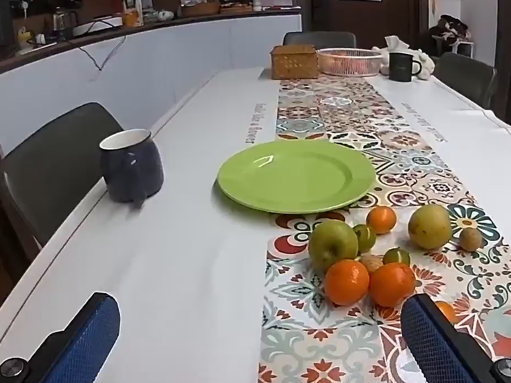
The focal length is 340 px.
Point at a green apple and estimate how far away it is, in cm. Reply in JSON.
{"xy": [333, 238], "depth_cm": 30.8}
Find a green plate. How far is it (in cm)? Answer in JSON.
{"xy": [280, 176], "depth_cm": 49.5}
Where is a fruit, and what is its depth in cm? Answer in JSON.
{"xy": [345, 286], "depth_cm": 27.4}
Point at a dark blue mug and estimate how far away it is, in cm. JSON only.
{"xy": [129, 154], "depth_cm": 43.4}
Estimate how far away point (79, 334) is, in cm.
8.0
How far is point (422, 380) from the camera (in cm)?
21.2
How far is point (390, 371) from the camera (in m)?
0.225
